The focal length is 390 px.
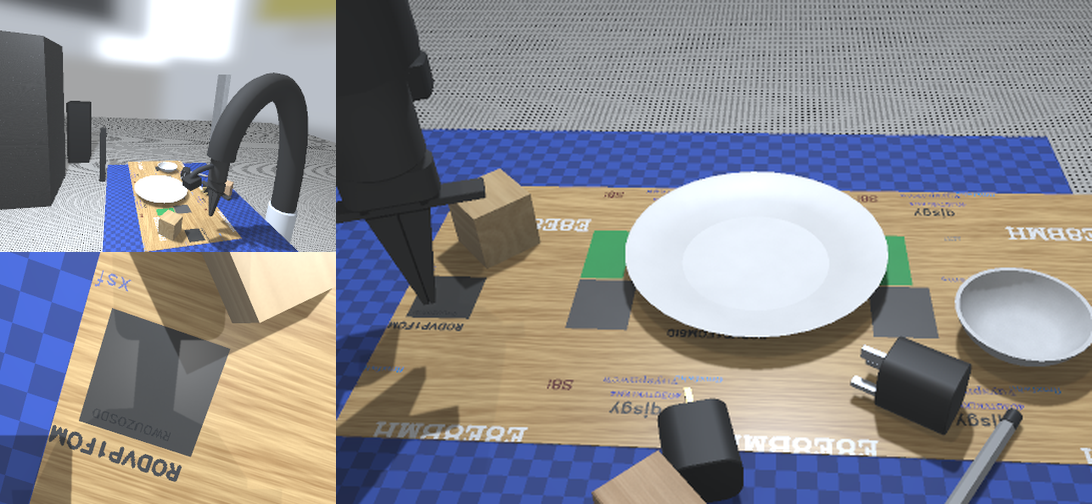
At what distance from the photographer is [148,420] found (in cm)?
15.5

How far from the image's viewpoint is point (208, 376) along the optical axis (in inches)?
5.99

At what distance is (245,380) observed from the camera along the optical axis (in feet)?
0.499

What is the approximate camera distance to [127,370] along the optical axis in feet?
0.500

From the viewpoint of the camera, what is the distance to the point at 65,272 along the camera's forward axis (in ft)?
0.488

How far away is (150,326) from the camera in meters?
0.150

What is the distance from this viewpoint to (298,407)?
153mm

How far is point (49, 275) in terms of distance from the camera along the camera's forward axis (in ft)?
0.489

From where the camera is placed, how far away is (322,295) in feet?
0.484
